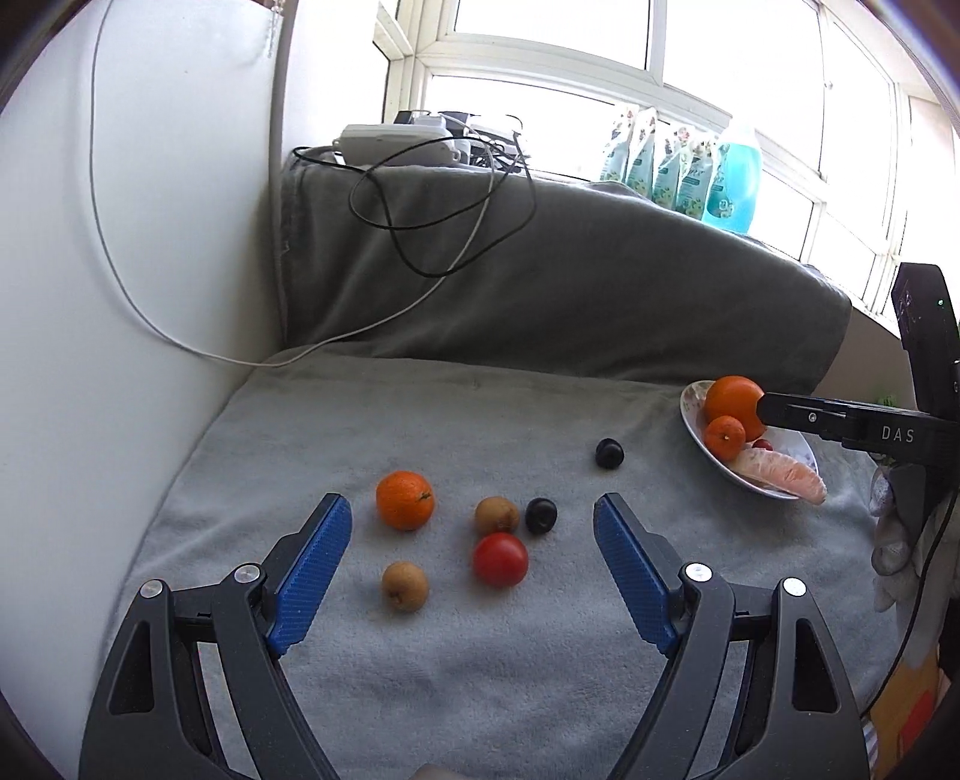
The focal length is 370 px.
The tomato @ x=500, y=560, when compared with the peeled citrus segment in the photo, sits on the left.
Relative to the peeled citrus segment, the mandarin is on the left in the image.
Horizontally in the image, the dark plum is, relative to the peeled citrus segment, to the left.
